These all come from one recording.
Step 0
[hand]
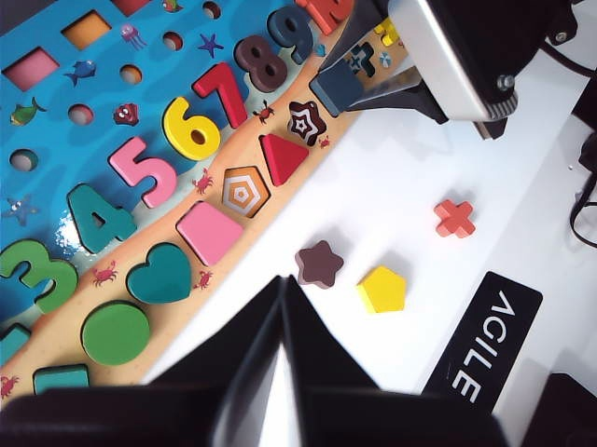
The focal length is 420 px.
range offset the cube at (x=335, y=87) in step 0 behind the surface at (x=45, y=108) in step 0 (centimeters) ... 9.1
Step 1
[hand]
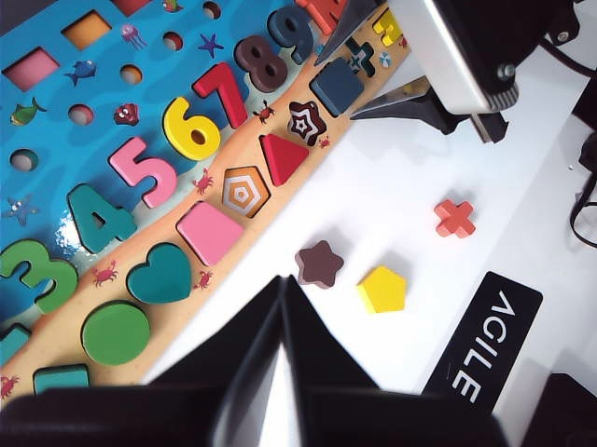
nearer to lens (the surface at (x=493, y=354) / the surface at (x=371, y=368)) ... surface at (x=371, y=368)
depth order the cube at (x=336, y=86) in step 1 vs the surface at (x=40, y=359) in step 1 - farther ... cube at (x=336, y=86) in step 1
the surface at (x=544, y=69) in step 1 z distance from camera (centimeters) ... 43.7
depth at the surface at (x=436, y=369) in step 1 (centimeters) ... 35.4
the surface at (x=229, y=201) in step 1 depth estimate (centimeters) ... 28.6
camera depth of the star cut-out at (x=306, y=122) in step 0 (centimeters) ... 32.1
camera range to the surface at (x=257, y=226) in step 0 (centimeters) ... 29.1
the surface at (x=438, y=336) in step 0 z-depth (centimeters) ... 32.6
